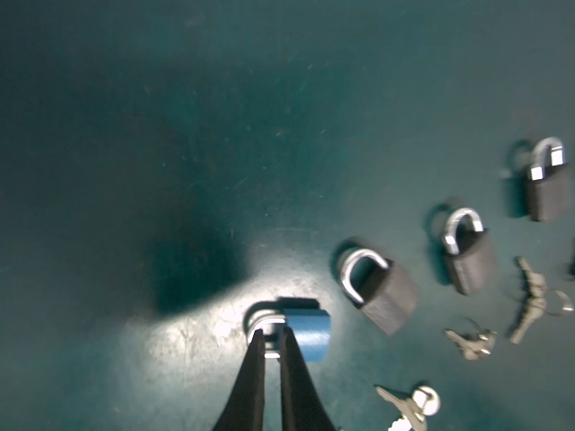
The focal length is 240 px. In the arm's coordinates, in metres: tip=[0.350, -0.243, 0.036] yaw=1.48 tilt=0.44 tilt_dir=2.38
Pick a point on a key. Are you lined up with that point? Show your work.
Key: at (536, 307)
Going straight down, the gripper lands at: (251, 304)
Error right in the image ≈ 0.224 m
Error up in the image ≈ -0.034 m
Image right, in the arm's axes = (cos(yaw), sin(yaw)) = (cos(1.48), sin(1.48)) = (0.091, 0.996)
Image up, in the arm's axes = (-sin(yaw), cos(yaw)) = (-0.996, 0.091)
Move = error right · image right + error up · image up = 0.224 · (0.091, 0.996) + (-0.034) · (-0.996, 0.091) = (0.054, 0.220) m
New position = tip + move = (0.350, -0.243) + (0.054, 0.220) = (0.404, -0.023) m
Length of the move = √(0.054² + 0.220²) = 0.227 m
Lined up (within 0.02 m)? 0.227 ≥ 0.02, so no
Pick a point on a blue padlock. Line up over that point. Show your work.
Blue padlock: at (308, 322)
Going straight down, the gripper lands at: (251, 304)
Error right in the image ≈ 0.027 m
Error up in the image ≈ -0.008 m
Image right, in the arm's axes = (cos(yaw), sin(yaw)) = (cos(1.48), sin(1.48)) = (0.091, 0.996)
Image up, in the arm's axes = (-sin(yaw), cos(yaw)) = (-0.996, 0.091)
Move = error right · image right + error up · image up = 0.027 · (0.091, 0.996) + (-0.008) · (-0.996, 0.091) = (0.010, 0.026) m
New position = tip + move = (0.350, -0.243) + (0.010, 0.026) = (0.360, -0.217) m
Length of the move = √(0.010² + 0.026²) = 0.028 m
Lined up before moving (within 0.02 m)? 0.028 ≥ 0.02, so no
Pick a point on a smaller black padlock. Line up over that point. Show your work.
Smaller black padlock: at (547, 187)
Going straight down, the gripper lands at: (251, 304)
Error right in the image ≈ 0.199 m
Error up in the image ≈ 0.054 m
Image right, in the arm's axes = (cos(yaw), sin(yaw)) = (cos(1.48), sin(1.48)) = (0.091, 0.996)
Image up, in the arm's axes = (-sin(yaw), cos(yaw)) = (-0.996, 0.091)
Move = error right · image right + error up · image up = 0.199 · (0.091, 0.996) + 0.054 · (-0.996, 0.091) = (-0.036, 0.203) m
New position = tip + move = (0.350, -0.243) + (-0.036, 0.203) = (0.314, -0.040) m
Length of the move = √((-0.036)² + 0.203²) = 0.206 m
Lined up before moving (within 0.02 m)? 0.206 ≥ 0.02, so no
